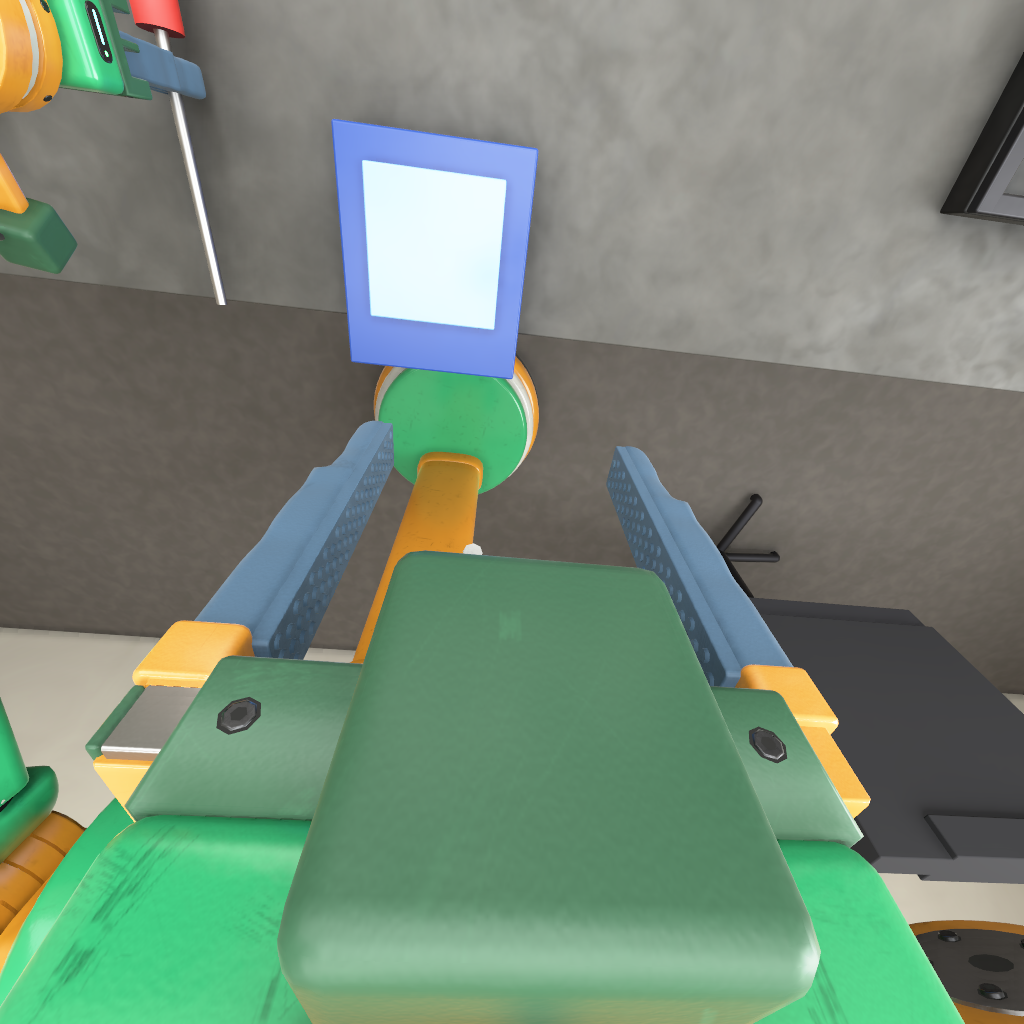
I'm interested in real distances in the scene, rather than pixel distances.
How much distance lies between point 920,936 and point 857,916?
0.165 m

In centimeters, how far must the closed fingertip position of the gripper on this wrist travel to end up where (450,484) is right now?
80.9

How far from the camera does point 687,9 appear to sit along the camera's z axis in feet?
0.984

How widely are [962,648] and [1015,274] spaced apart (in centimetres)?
209.4

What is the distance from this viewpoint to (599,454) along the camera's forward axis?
130.7cm

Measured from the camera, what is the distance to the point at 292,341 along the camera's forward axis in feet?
3.698

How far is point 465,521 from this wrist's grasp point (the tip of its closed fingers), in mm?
704

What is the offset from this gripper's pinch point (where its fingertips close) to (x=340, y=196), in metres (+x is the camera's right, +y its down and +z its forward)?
(-0.120, -0.204, 0.152)

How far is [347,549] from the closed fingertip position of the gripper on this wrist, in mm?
71

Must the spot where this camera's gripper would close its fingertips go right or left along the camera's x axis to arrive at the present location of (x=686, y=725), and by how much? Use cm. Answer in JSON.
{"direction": "right", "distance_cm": 1.7}

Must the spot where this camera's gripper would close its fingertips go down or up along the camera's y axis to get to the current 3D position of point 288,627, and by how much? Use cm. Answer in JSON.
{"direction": "down", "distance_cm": 4.3}

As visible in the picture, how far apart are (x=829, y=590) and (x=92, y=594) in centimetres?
263.1

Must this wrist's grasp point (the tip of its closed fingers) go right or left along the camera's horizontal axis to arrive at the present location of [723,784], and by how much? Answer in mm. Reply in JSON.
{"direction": "right", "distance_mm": 18}

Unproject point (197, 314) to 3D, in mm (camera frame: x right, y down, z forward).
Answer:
(-767, -482, 1091)

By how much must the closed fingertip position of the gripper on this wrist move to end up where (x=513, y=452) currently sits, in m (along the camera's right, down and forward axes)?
(0.007, -0.122, 0.913)

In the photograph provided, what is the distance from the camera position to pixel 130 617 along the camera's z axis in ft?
5.416

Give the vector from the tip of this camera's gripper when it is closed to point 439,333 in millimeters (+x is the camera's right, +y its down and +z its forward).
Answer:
(-57, -127, 204)

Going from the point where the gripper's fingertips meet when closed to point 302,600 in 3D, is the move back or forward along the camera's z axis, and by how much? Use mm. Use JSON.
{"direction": "back", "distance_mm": 77}

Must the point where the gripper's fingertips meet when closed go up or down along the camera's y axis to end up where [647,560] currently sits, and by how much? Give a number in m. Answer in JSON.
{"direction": "down", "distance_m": 0.035}

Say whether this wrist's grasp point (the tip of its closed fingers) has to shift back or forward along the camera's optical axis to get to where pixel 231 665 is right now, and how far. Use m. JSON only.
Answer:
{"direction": "back", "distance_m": 0.107}
